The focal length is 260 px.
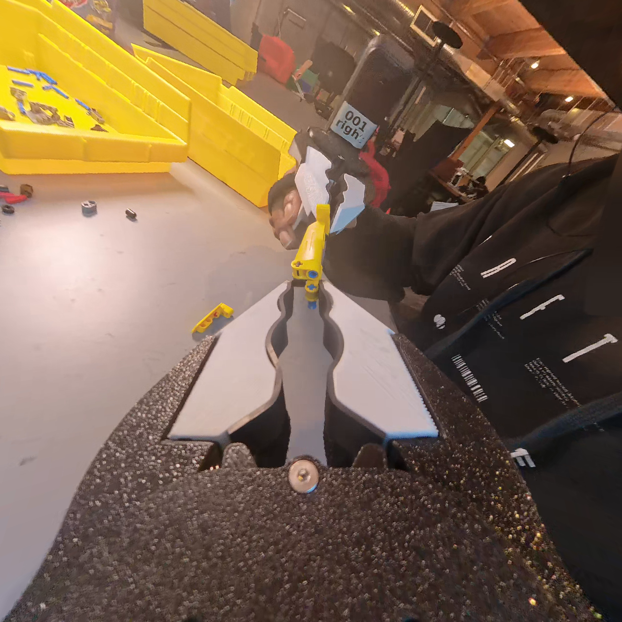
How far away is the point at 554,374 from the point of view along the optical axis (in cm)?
20.5

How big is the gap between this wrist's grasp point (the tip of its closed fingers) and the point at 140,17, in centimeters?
108.7

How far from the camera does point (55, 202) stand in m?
0.258

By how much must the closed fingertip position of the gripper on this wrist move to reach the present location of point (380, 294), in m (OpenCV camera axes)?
(0.117, -0.013, 0.286)

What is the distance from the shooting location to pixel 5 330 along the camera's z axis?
169mm

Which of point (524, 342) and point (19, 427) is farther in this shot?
point (524, 342)

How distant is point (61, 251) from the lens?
0.225 metres

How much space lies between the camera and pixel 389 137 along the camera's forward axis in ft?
14.822

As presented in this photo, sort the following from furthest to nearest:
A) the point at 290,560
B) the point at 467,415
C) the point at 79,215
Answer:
the point at 79,215, the point at 467,415, the point at 290,560

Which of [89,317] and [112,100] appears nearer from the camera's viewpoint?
[89,317]

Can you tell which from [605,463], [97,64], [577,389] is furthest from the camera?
[97,64]

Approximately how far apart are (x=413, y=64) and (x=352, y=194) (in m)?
0.118

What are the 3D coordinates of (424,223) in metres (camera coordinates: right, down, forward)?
(0.187, -0.144, 0.429)

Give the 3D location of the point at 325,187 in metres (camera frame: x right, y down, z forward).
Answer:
(0.011, -0.094, 0.197)

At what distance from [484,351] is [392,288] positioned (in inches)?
8.56

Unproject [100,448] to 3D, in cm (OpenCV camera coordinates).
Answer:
(-12.3, 8.0, 15.2)

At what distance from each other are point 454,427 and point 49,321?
252mm

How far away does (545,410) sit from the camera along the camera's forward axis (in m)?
0.200

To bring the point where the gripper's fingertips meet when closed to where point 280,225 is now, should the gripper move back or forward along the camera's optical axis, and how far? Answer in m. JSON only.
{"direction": "forward", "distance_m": 0.087}

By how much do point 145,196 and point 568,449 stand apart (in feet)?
1.581

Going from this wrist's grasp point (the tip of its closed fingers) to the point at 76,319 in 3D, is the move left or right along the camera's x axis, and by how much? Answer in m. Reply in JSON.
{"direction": "left", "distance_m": 0.174}

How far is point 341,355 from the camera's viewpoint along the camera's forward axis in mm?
92

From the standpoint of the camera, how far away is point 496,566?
0.041 m

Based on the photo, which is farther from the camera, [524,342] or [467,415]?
[524,342]

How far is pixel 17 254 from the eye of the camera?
205 millimetres

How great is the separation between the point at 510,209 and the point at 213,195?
1.378 feet

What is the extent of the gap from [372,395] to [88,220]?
0.327 m
